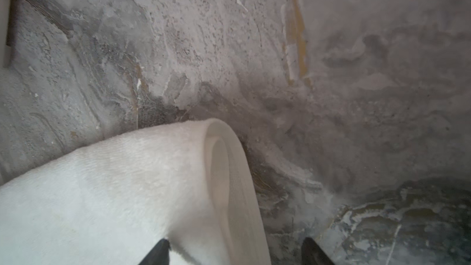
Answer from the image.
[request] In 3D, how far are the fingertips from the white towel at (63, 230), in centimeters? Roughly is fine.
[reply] ~15 cm
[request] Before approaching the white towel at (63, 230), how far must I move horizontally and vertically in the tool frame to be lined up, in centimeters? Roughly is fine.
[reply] 13 cm to the left, then 4 cm down
